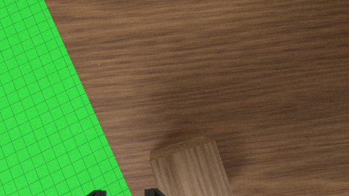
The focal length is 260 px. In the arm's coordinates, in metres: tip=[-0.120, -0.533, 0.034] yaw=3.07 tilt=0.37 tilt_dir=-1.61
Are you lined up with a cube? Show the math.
Cube: pixel (194, 179)
Going straight down, the gripper lands at: (137, 157)
Offset right in the image: about 0.033 m
Offset up in the image: about -0.006 m
Image right, in the arm's axes = (cos(yaw), sin(yaw)) = (cos(3.07), sin(3.07)) = (-0.997, 0.072)
Image up, in the arm's axes = (-sin(yaw), cos(yaw)) = (-0.072, -0.997)
Move = offset right * image right + offset up * image up = 0.033 * (-0.997, 0.072) + (-0.006) * (-0.072, -0.997) = (-0.032, 0.008) m
Goal = tip + move = (-0.120, -0.533) + (-0.032, 0.008) = (-0.152, -0.525) m
Distance to move = sqrt((-0.032)^2 + 0.008^2) = 0.033 m
Lined up (within 0.02 m)? 0.033 >= 0.02, so no
